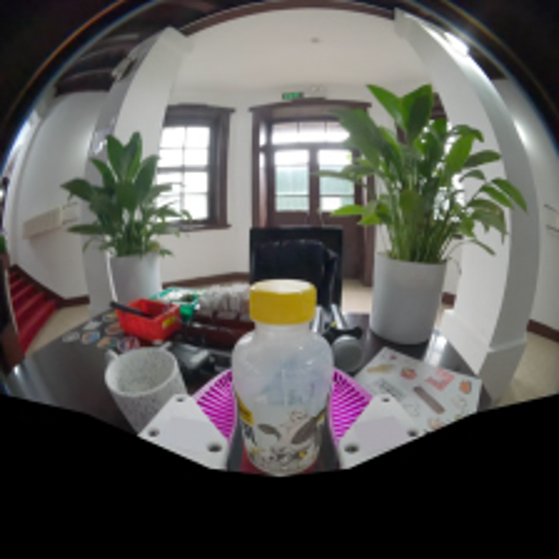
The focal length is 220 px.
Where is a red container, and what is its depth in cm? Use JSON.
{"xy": [165, 318], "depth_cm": 38.8}
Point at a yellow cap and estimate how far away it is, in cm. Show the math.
Location: (273, 300)
Endpoints: (250, 301), (315, 301)
Span in pixels = 315 - 250 = 65 px
Actual span ≈ 3.1 cm
Distance from the camera = focal length * actual span / span in pixels = 220 * 3.1 / 65 = 10.5 cm
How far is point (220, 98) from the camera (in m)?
2.69
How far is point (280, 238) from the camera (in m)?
1.01
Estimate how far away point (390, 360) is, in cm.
31.4
